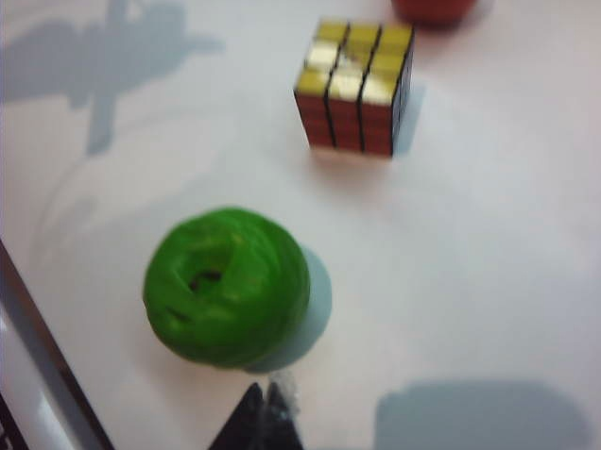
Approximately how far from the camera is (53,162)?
1.072ft

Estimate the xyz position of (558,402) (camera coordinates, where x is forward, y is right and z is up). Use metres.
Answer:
(0.206, 0.125, -0.086)

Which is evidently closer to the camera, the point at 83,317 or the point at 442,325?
the point at 442,325

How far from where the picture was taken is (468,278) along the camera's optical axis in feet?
0.778

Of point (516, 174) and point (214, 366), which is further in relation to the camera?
point (516, 174)

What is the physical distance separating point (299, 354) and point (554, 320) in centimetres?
13.5

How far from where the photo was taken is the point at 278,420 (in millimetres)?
86

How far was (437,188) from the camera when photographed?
26.2 cm

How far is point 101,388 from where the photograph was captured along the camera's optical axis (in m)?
0.252

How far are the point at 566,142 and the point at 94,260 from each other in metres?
0.306

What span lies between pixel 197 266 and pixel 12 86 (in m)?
0.296

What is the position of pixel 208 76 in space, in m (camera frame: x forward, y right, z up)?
(0.333, -0.071, 0.114)

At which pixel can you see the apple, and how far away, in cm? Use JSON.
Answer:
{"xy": [226, 288], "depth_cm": 18.9}

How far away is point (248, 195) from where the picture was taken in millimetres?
284

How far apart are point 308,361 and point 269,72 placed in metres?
0.211

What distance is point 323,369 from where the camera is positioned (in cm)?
23.3

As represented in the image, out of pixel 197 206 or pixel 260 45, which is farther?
pixel 260 45

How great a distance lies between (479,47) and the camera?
0.298 metres
